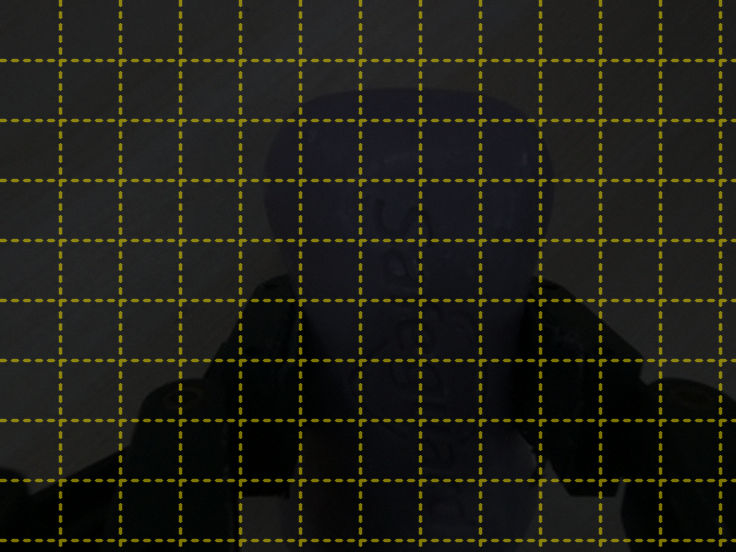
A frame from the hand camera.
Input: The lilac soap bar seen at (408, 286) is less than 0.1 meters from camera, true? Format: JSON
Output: {"result": true}
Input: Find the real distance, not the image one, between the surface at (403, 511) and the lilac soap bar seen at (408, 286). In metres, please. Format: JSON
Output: {"result_m": 0.034}
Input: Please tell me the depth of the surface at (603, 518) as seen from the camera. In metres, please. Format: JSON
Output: {"result_m": 0.138}
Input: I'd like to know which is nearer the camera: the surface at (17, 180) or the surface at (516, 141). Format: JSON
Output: {"result": "surface at (516, 141)"}
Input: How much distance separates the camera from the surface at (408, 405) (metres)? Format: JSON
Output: {"result_m": 0.072}
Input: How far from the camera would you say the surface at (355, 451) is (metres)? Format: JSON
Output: {"result_m": 0.075}
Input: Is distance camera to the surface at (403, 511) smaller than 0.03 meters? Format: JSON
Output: {"result": false}
